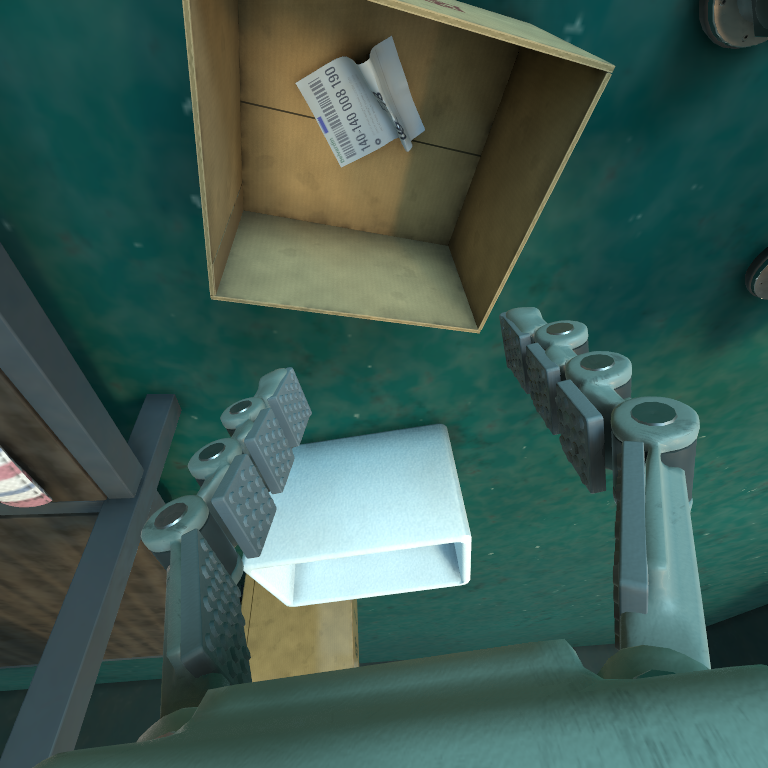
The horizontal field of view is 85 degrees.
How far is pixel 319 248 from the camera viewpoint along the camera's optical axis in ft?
1.33

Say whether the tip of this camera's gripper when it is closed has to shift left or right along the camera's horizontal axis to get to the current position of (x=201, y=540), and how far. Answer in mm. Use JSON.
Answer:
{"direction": "left", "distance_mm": 46}

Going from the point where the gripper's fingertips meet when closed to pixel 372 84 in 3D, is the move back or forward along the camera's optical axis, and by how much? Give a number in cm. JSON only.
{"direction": "forward", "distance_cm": 17.5}

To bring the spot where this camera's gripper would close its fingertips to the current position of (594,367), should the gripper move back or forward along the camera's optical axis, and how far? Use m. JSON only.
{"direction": "back", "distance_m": 0.048}

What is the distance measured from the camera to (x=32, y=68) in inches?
12.99

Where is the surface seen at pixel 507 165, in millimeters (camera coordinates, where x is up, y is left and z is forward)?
(182, -103, 345)

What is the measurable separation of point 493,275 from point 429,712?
34.8 cm

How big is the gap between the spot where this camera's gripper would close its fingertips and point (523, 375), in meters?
0.04

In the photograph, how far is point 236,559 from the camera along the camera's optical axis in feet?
0.35

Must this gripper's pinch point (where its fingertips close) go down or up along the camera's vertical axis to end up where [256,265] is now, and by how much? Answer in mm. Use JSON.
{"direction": "up", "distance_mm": 104}

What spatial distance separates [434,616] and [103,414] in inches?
66.87

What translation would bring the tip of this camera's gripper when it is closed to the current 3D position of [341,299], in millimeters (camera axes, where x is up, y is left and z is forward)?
(73, 43, 209)

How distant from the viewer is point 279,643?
977 mm

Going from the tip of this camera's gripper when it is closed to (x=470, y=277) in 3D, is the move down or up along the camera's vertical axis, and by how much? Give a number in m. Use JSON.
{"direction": "up", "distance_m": 0.102}

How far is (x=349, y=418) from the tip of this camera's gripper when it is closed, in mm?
555

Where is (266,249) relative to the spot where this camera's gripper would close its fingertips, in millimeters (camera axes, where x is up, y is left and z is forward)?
(124, 115, 235)

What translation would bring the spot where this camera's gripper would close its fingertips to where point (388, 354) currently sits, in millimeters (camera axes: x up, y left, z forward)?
(42, -1, 445)

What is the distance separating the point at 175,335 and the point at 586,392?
0.55 meters

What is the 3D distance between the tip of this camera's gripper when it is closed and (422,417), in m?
0.57

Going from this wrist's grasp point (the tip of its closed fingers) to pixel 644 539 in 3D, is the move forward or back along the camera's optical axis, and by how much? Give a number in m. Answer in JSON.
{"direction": "back", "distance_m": 0.088}
